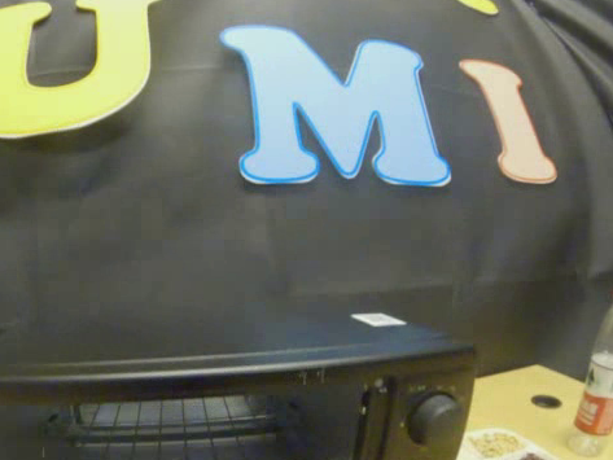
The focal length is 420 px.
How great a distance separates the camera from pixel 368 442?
0.233 m

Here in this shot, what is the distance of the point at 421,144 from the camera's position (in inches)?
26.40

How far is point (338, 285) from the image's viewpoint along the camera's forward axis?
0.582 metres

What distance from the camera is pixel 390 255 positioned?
0.615 metres

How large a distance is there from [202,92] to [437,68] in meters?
0.464

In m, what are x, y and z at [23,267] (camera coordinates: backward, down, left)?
(-0.450, 0.043, 0.365)

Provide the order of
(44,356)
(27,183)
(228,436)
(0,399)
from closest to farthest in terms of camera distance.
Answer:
(0,399) < (44,356) < (228,436) < (27,183)

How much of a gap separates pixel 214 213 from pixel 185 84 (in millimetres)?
227

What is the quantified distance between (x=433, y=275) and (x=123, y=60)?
58.5 centimetres

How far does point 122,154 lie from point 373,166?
364 mm

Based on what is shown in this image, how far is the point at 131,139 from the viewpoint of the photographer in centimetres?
52.4

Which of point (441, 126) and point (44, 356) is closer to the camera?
point (44, 356)

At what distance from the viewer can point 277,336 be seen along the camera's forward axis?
27.1 cm

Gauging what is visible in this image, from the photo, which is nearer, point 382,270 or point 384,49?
point 382,270

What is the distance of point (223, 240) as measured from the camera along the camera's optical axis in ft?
1.782

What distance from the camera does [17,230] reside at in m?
0.453

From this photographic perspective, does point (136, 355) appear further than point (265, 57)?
No

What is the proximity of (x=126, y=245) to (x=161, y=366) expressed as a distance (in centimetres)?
34.5

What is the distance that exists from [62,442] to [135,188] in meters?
0.371

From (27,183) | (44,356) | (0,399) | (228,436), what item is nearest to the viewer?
(0,399)

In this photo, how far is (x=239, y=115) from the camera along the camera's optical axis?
1.902 ft

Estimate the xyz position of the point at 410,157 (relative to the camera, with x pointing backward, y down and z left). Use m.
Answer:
(-0.657, -0.137, -0.174)

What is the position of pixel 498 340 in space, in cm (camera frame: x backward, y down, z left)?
(-67.0, 19.0, -35.8)
